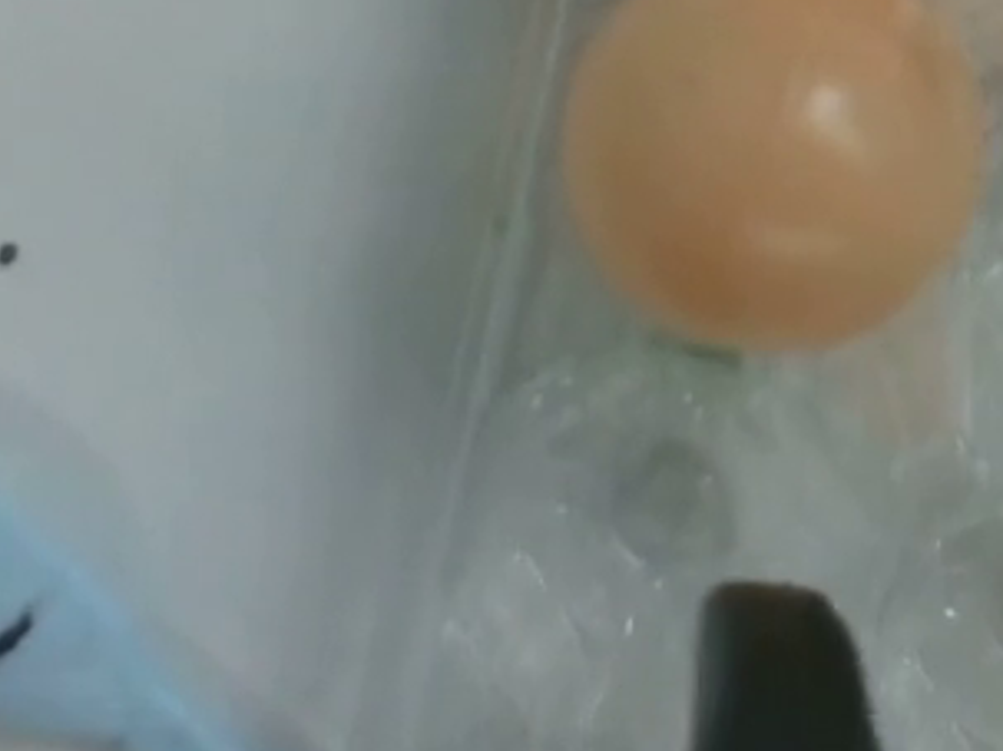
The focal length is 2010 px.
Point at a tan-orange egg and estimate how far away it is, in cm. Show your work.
Location: (772, 117)
Opposite edges: (564, 147), (981, 147)
Size in pixels = 981 - 564 = 417 px
Physical size ~ 4.2 cm
Distance from the camera = focal length * physical size / size in pixels = 2010 * 4.2 / 417 = 20.2 cm
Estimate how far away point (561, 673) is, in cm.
26.1
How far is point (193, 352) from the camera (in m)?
0.266
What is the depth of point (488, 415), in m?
0.259
